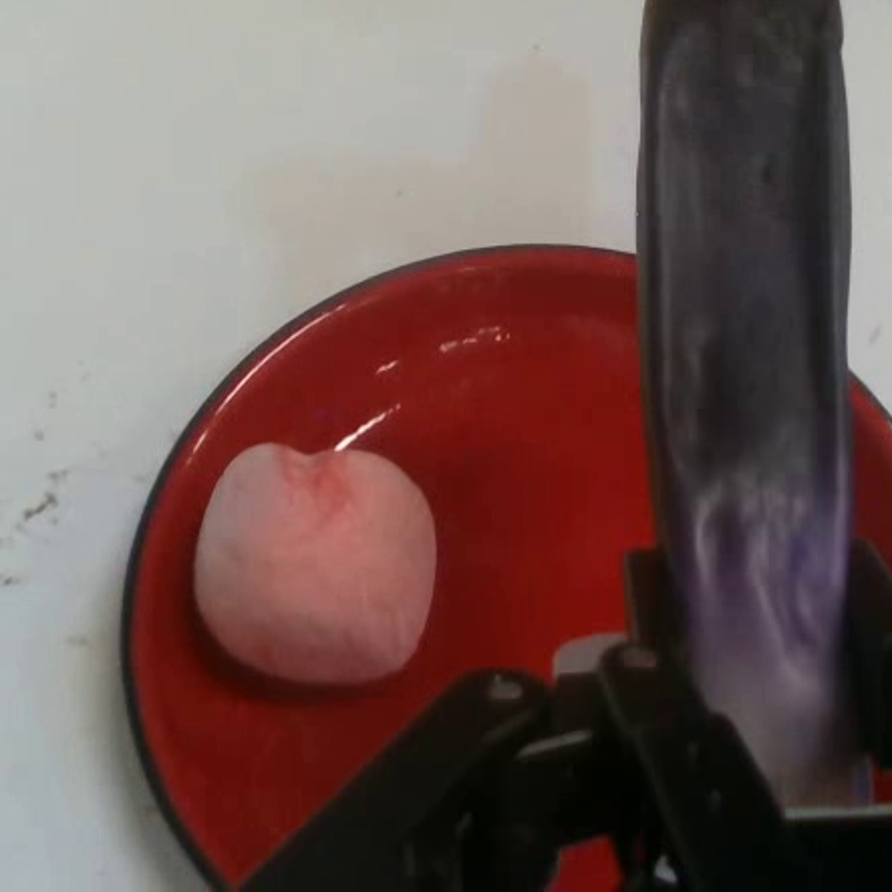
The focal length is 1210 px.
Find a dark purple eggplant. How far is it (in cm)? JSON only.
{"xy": [744, 147], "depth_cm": 18.3}
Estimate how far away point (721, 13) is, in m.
0.19
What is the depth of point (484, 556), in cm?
39.7
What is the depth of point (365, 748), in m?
0.36
